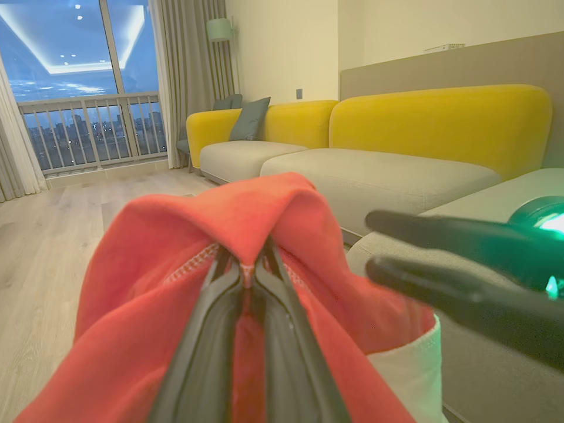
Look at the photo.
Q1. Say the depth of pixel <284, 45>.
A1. roughly 2.96 meters

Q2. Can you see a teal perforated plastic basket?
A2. no

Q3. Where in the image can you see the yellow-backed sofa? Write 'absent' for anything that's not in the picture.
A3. <440, 117>

